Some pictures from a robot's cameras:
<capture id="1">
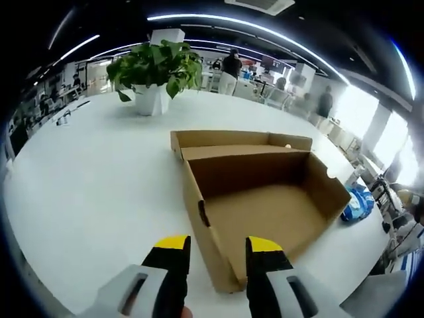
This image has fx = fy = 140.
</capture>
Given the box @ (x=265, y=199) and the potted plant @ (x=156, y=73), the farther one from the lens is the potted plant.
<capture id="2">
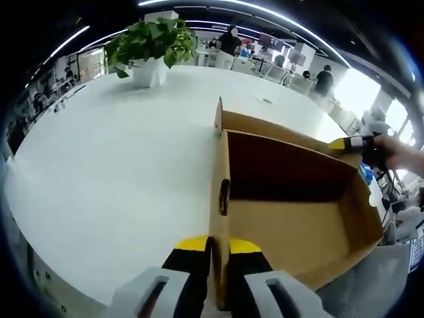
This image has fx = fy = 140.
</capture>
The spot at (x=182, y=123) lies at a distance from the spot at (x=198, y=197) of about 17.9 centimetres.
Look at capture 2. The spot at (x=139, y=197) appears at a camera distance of 17.4 centimetres.
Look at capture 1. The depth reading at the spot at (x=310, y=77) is 355.8 centimetres.
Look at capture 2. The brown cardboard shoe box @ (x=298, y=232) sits 15.8 centimetres from the camera.
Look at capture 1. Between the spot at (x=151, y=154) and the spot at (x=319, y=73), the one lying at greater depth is the spot at (x=319, y=73).
